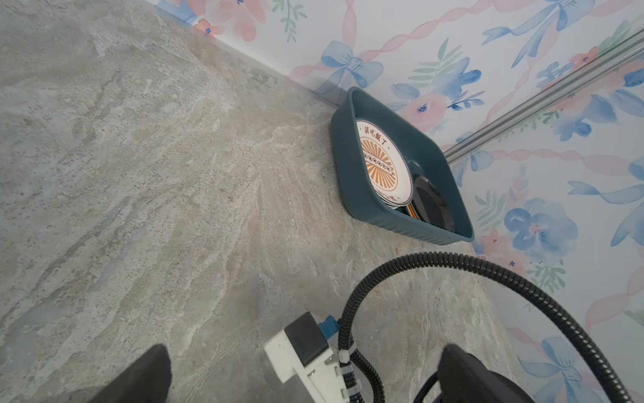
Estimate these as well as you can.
pixel <206, 89> distance from viewpoint: 37.2 cm.
farther from camera (pixel <352, 142> vs pixel <196, 163>): Pixel <352, 142>.
viewer distance to pixel <372, 204>: 42.2 cm.
further back: pixel <571, 37> or pixel <74, 101>: Pixel <571, 37>.
Distance (pixel <126, 129>, pixel <74, 101>): 4.6 cm.
distance camera to pixel <126, 129>: 27.6 cm.
estimated 3D distance, pixel <206, 89> to pixel <571, 37>: 75.8 cm.
